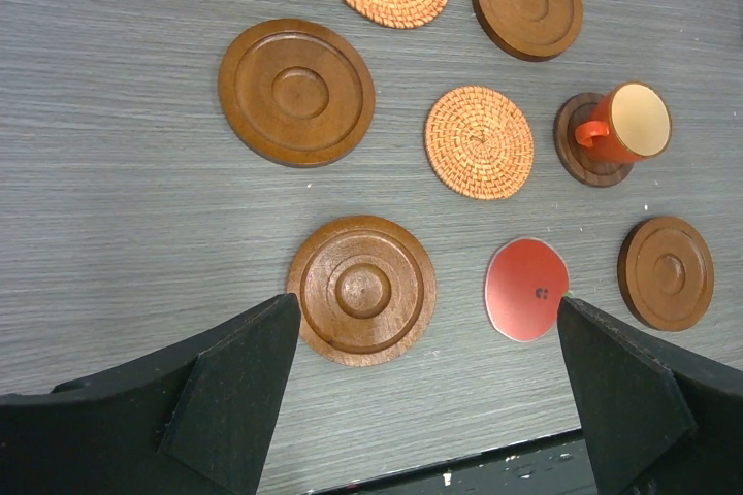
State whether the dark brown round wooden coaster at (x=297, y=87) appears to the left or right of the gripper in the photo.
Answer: left
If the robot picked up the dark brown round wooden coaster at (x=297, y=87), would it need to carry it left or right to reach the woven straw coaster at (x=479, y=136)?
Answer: right
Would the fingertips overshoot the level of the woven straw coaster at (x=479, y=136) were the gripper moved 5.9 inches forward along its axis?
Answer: no
